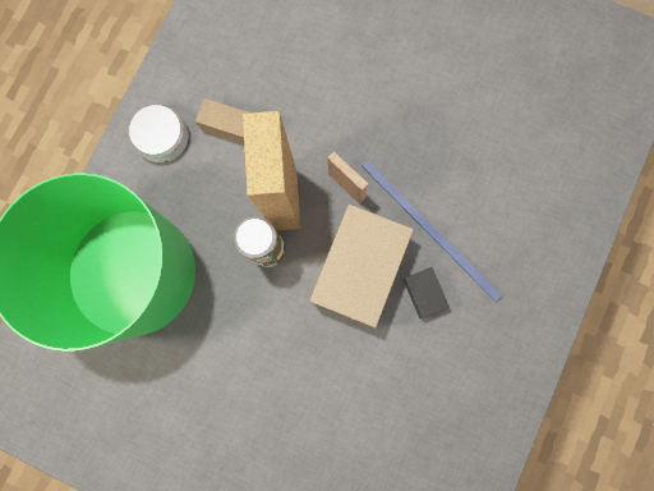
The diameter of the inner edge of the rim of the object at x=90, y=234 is 20.6 cm.
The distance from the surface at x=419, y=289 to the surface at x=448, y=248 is 8.1 cm.
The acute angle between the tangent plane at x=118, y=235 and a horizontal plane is 0 degrees.
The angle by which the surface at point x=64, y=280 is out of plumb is 5 degrees.
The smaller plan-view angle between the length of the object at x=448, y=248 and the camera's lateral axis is 47 degrees.
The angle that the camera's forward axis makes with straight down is 8 degrees.
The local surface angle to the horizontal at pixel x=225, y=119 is 0 degrees.
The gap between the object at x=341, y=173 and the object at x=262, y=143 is 4.9 cm.
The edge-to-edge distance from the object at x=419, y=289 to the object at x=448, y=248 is 3.6 cm.
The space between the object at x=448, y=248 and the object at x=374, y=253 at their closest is 2.6 cm.
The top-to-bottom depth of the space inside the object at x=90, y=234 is 17.0 cm.
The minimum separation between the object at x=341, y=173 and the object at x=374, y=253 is 2.0 cm.
